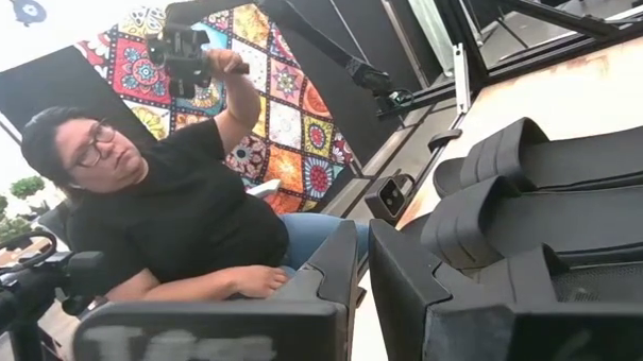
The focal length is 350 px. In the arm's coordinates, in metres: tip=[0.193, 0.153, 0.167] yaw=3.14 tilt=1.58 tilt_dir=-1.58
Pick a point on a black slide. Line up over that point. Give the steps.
Black slide: pixel (612, 159)
Where the gripper would land: below the image
Offset right in the image ≈ 0.199 m
Offset up in the image ≈ 0.201 m
Image right, in the arm's axes = (cos(yaw), sin(yaw)) = (cos(3.14), sin(3.14)) = (-1.000, 0.002)
Image up, in the arm's axes = (-sin(yaw), cos(yaw)) = (-0.002, -1.000)
Move = offset right · image right + offset up · image up = 0.199 · (-1.000, 0.002) + 0.201 · (-0.002, -1.000) = (-0.199, -0.201) m
Goal = tip + move = (0.193, 0.153) + (-0.199, -0.201) = (-0.006, -0.048) m
Length of the move = √((-0.199)² + (-0.201)²) = 0.283 m
Lined up to begin with (within 0.02 m)? 0.283 ≥ 0.02, so no
